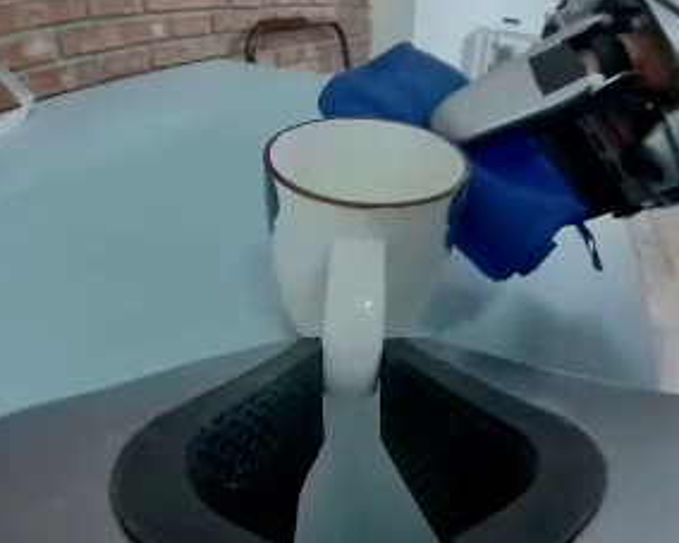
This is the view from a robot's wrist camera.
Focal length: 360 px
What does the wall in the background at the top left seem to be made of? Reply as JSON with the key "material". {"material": "brick"}
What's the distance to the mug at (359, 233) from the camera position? approximately 121 millimeters
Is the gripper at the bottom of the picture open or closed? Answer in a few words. Closed on a handle.
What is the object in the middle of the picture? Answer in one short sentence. It is a white mug with a dark brown rim.
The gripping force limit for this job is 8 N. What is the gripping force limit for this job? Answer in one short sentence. The gripping force limit is 8 N.
